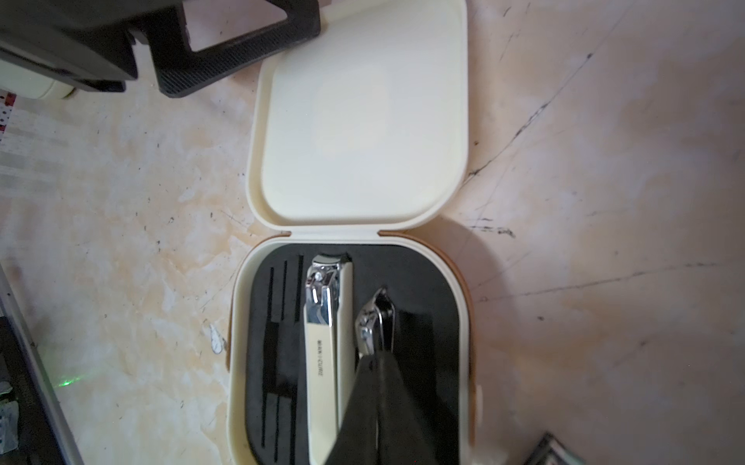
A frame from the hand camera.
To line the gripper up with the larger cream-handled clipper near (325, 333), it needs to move two centimetres to the left.
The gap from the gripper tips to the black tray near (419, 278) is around four centimetres.
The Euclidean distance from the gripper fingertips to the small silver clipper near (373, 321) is two centimetres.
